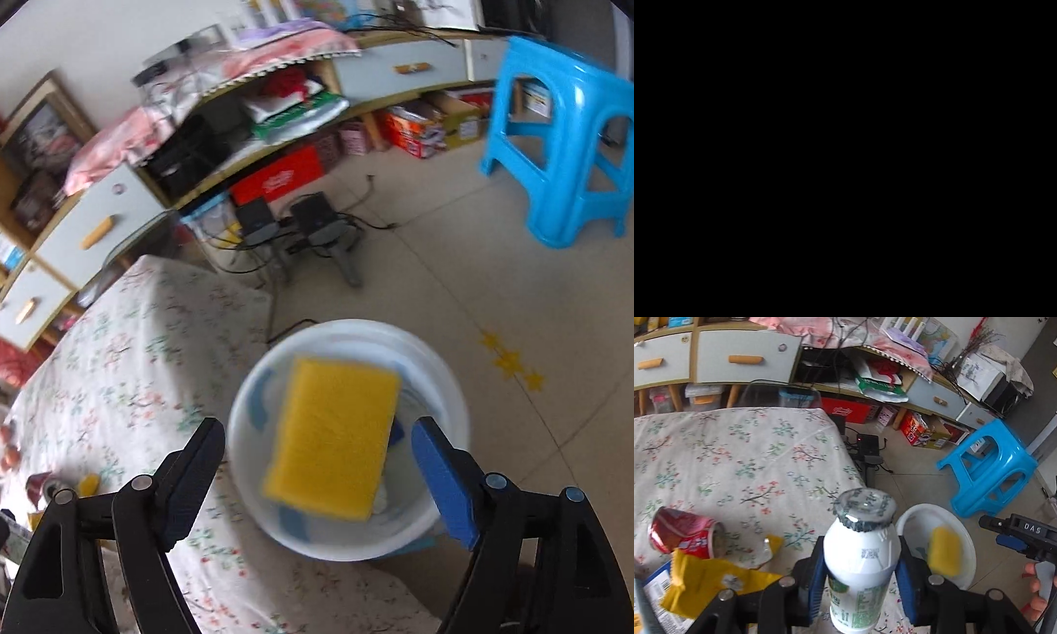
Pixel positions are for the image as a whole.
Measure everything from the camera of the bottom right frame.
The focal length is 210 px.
What's the distance from my viewpoint to the table located at (739, 454) (centimetres)? Use a full sentence.
Along the camera's viewing axis, the table located at (739, 454) is 27.2 cm out.
The slippery bottle located at (858, 564) — how wide is it in reality (centimetres)? Use a full sentence.
The real width of the slippery bottle located at (858, 564) is roughly 3.5 cm.
The slippery bottle located at (858, 564) — depth (centimetres)? Use a full sentence.
From the viewpoint of this photo, the slippery bottle located at (858, 564) is 8.7 cm away.
